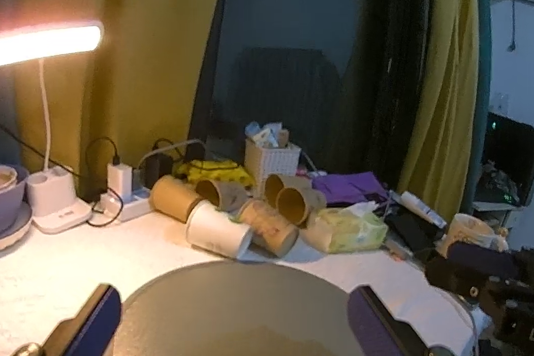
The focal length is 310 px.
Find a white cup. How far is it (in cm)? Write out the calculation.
Pixel: (209, 229)
Endpoints: (189, 216), (245, 250)
Apparent span = √((245 - 189)² + (250 - 216)²) = 66 px
Real span ≈ 9.4 cm
Depth = focal length · real span / apparent span = 310 · 9.4 / 66 = 44.2 cm
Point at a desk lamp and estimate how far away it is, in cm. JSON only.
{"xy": [57, 208], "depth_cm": 47.3}
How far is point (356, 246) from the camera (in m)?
0.499
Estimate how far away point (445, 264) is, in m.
0.152
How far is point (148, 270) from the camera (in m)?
0.404
